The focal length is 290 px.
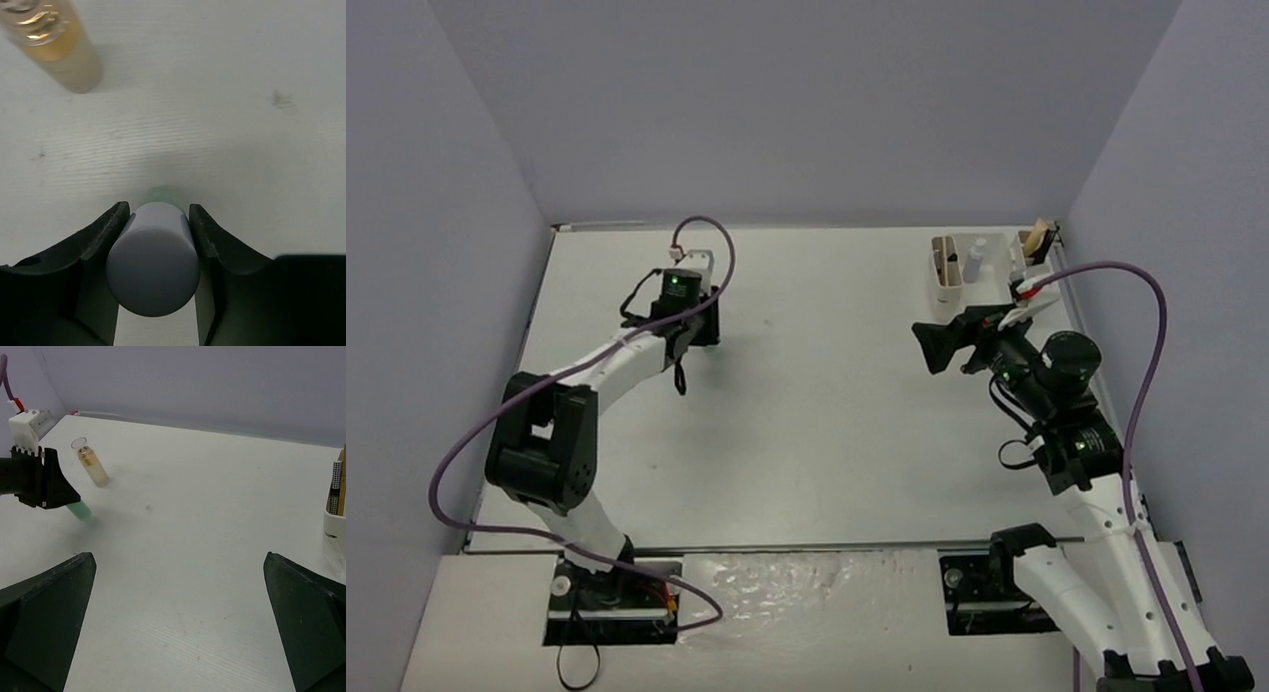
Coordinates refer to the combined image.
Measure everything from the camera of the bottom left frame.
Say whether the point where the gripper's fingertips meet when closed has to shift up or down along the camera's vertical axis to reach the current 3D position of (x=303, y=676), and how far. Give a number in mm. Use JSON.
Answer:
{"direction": "down", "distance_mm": 36}

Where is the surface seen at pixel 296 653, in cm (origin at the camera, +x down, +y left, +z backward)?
(5.1, -4.7, -10.7)

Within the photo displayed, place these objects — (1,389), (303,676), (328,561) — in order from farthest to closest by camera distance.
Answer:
1. (1,389)
2. (328,561)
3. (303,676)

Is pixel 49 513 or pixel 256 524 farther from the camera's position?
pixel 49 513

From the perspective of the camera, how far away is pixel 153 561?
51.0 centimetres

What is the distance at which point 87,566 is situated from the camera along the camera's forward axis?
13.9 cm

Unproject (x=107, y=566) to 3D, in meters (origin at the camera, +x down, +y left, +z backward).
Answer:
(0.087, 0.120, -0.527)

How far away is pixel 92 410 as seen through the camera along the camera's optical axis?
0.900 m

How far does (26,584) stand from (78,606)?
0.112ft

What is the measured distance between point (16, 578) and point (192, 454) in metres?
0.454

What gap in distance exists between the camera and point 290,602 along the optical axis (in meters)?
0.111

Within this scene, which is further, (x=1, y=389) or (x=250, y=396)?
(x=1, y=389)

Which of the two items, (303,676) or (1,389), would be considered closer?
(303,676)

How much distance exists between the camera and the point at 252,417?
644 mm

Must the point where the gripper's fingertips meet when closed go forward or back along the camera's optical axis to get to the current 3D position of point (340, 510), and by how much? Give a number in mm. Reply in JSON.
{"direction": "forward", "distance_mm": 213}

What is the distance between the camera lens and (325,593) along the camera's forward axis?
0.284ft

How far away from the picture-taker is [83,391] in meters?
0.848

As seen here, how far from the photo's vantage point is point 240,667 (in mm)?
377

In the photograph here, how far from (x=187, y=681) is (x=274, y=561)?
1.057 feet

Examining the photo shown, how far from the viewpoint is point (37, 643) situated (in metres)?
0.092

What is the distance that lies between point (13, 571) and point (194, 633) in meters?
0.393

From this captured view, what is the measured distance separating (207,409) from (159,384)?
133mm

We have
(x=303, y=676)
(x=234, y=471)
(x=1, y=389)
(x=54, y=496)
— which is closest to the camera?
(x=303, y=676)

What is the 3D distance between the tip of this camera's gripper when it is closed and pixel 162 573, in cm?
35.1

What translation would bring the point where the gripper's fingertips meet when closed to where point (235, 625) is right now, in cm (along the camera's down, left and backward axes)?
(13.4, -8.8, -26.1)

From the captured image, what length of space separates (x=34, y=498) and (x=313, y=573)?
451 mm

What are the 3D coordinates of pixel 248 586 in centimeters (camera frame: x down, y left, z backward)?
(10.5, -11.8, -44.0)
